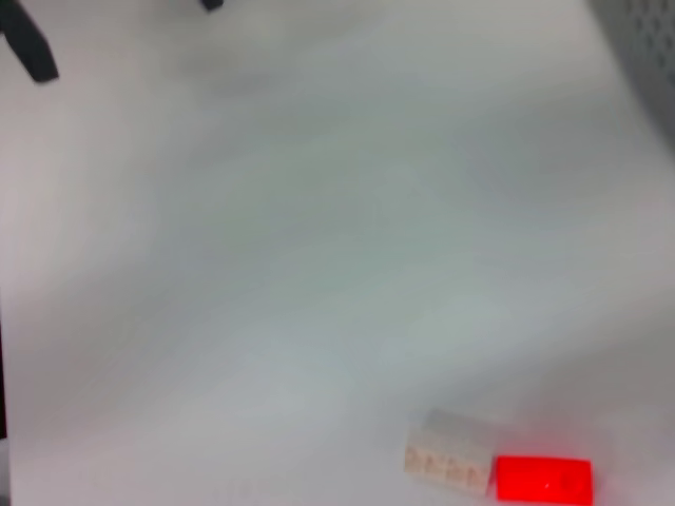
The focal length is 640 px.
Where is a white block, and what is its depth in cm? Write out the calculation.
Position in the image: (448, 452)
Edge pixels: (409, 440), (492, 461)
Apparent size = sqrt((492 - 409)**2 + (461 - 440)**2) = 86 px
Actual size ~ 3.1 cm
Depth = focal length * actual size / apparent size = 640 * 3.1 / 86 = 23.1 cm
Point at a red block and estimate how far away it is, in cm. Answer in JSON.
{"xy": [525, 479], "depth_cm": 23.0}
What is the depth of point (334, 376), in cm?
27.3
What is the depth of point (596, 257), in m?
0.275
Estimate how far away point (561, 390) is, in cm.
25.5
